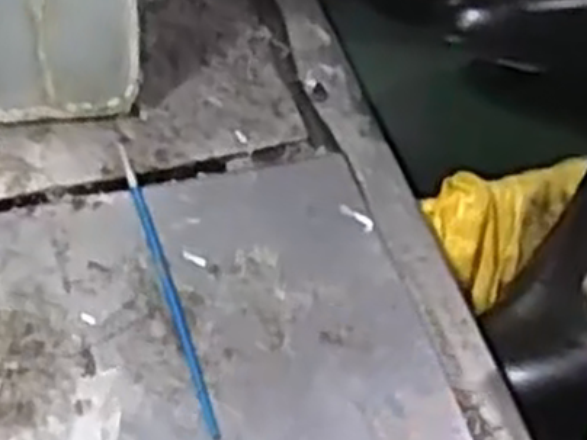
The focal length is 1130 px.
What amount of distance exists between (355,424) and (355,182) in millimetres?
129

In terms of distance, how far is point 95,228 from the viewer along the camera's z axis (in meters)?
0.494

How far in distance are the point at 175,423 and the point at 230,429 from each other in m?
0.022

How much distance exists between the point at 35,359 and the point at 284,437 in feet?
0.346

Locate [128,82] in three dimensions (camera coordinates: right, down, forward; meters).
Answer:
(-0.077, -0.064, 0.523)

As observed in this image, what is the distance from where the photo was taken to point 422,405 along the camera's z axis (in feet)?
1.521

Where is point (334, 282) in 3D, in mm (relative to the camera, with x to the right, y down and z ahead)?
(17, 28, 494)

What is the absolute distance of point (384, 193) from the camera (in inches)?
21.11

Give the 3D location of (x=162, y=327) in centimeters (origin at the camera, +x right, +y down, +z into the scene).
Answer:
(-5.5, 4.5, 46.6)

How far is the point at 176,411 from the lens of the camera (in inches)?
17.47

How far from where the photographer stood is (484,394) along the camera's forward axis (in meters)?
0.479

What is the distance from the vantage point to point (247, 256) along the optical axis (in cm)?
49.6

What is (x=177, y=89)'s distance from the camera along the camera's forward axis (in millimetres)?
553

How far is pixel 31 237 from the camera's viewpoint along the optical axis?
0.487m

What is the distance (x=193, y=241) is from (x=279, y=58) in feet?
0.419

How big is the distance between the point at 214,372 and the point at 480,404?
11.2 centimetres

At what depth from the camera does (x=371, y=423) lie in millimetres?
455
